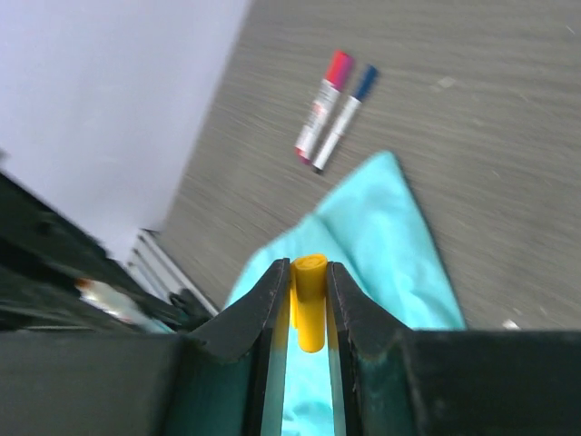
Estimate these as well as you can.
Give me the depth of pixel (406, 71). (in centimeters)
42.6 cm

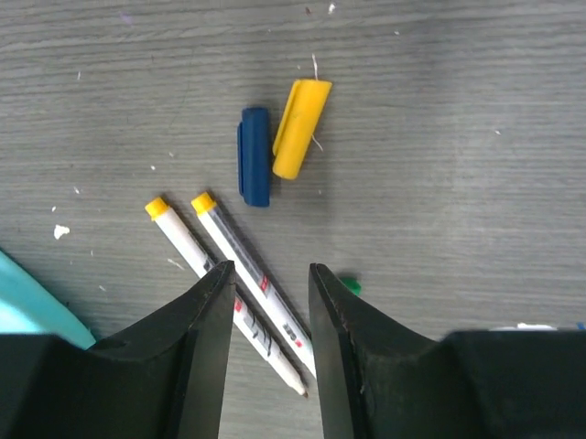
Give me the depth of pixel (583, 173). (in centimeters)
16.2 cm

